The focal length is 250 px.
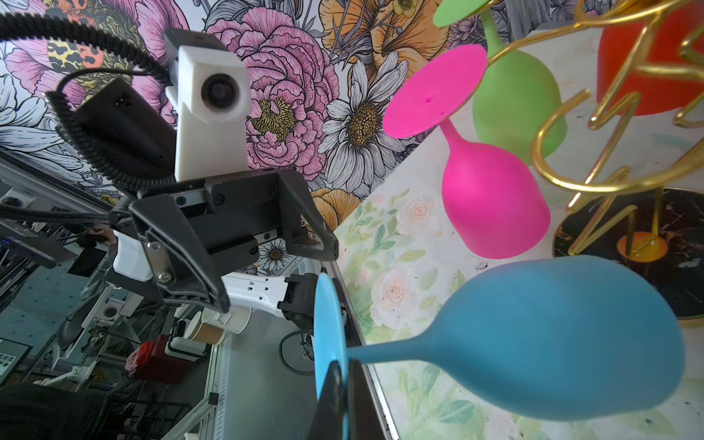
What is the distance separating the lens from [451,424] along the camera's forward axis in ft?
1.066

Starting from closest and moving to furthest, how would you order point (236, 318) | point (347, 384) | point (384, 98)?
point (347, 384), point (384, 98), point (236, 318)

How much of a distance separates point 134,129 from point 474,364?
0.887ft

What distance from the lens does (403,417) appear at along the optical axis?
0.366 m

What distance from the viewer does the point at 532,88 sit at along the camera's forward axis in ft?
0.762

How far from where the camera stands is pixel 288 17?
0.498m

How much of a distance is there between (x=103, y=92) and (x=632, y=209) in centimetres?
43.6

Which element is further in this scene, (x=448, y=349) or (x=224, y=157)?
(x=224, y=157)

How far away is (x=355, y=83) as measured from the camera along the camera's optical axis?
23.48 inches

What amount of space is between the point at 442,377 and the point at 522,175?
0.284 metres

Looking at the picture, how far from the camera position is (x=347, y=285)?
1.898ft

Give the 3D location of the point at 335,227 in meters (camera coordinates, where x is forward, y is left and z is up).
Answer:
(0.796, 0.032, 0.016)

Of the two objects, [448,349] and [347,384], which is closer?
[347,384]

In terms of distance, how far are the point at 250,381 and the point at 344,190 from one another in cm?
54.7

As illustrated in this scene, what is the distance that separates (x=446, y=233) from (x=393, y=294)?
151 mm

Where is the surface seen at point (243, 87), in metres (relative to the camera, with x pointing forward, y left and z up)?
(0.151, 0.062, 0.083)

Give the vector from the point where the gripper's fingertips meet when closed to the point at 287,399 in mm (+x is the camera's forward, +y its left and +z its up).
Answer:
(440, 124, -286)

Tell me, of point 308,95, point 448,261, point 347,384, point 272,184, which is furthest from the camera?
point 308,95

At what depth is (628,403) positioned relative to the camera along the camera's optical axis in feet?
0.367

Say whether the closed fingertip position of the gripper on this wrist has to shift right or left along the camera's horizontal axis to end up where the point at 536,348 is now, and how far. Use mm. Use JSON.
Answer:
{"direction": "right", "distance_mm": 87}

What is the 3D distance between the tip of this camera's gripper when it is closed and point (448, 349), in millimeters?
58

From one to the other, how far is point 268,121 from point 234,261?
0.484 m

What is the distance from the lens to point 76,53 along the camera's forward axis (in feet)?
1.452

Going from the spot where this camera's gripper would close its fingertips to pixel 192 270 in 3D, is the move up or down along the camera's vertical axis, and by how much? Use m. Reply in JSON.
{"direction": "up", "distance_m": 0.032}

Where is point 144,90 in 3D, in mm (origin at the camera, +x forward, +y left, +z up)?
(496, 403, 269)

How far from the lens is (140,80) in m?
0.486

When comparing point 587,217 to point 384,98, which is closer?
point 587,217
